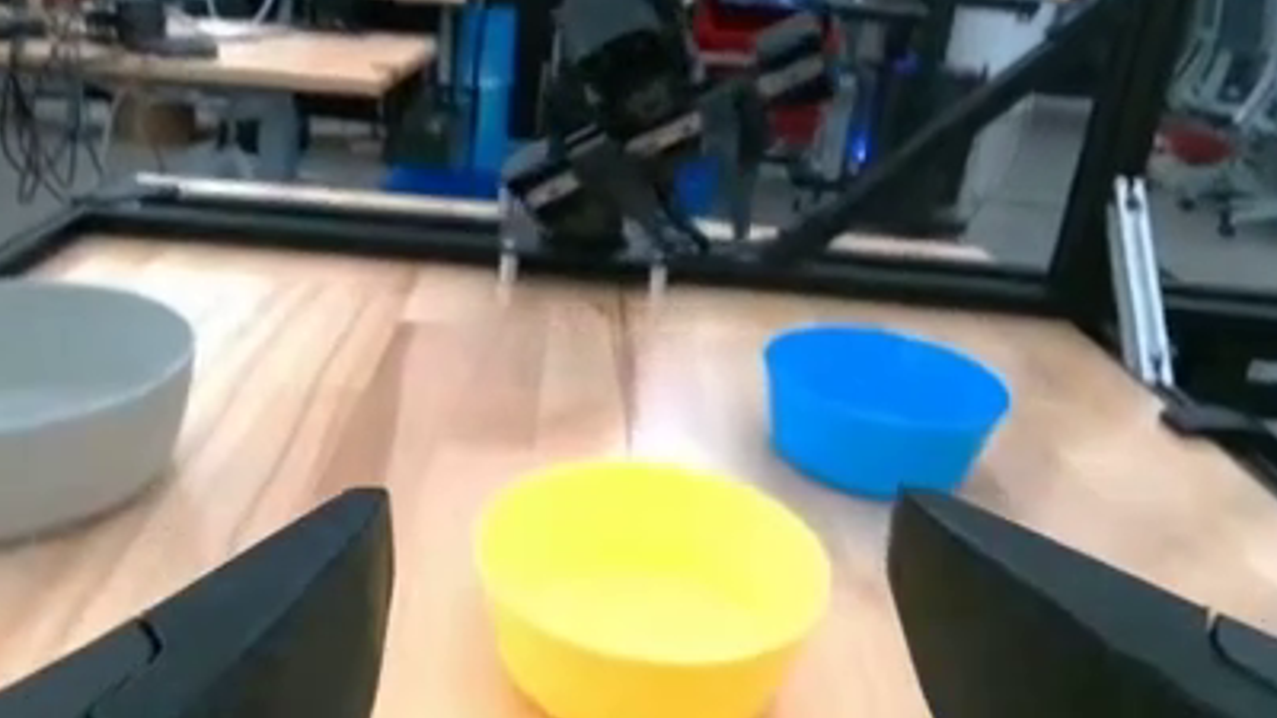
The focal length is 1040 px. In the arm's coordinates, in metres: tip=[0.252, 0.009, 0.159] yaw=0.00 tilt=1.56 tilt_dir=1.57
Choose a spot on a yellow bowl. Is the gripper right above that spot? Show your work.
Yellow bowl: at (649, 591)
Where the gripper would land: below the image
Offset right in the image ≈ 0.041 m
Offset up in the image ≈ 0.245 m
Image right, in the arm's axes = (cos(yaw), sin(yaw)) = (cos(0.00), sin(0.00)) = (1.000, 0.000)
Image up, in the arm's axes = (-sin(yaw), cos(yaw)) = (0.000, 1.000)
Move = offset right * image right + offset up * image up = 0.041 * (1.000, 0.000) + 0.245 * (0.000, 1.000) = (0.041, 0.245) m
Goal = tip + move = (0.252, 0.009) + (0.041, 0.245) = (0.293, 0.254) m
Length of the move = sqrt(0.041^2 + 0.245^2) = 0.248 m
Lined up (within 0.02 m)? 0.248 >= 0.02, so no
